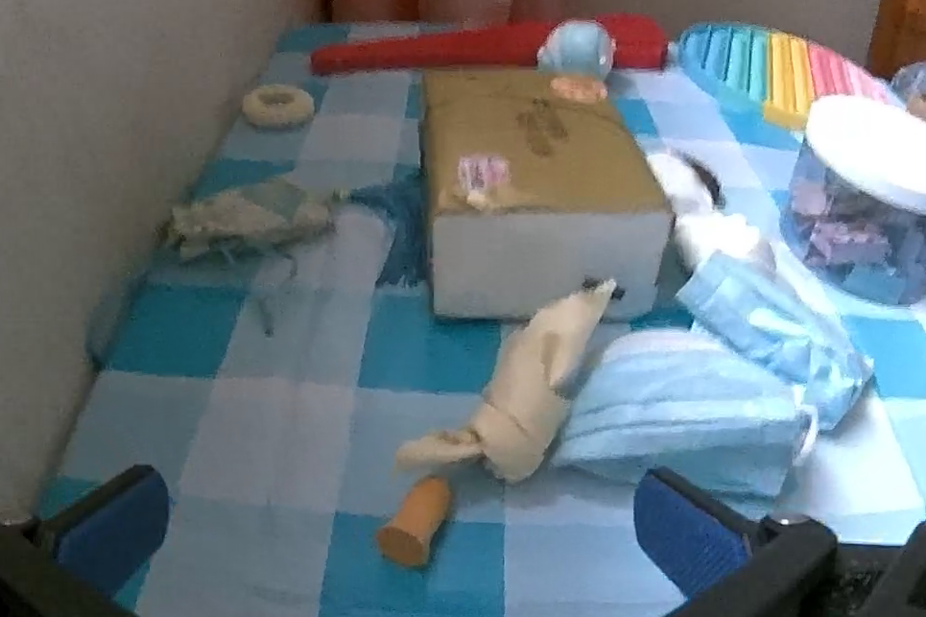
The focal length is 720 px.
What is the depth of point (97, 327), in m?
0.276
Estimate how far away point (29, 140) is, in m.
0.214
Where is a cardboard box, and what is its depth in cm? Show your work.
Location: (546, 198)
Opposite edges: (428, 195), (662, 192)
Size in pixels = √((662 - 428)² + (195 - 192)²) = 234 px
Real size ≈ 9.0 cm
Depth = focal length · real size / size in pixels = 720 · 9.0 / 234 = 27.7 cm
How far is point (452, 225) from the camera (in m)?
0.259
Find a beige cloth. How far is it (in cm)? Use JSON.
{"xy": [519, 415], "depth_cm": 22.3}
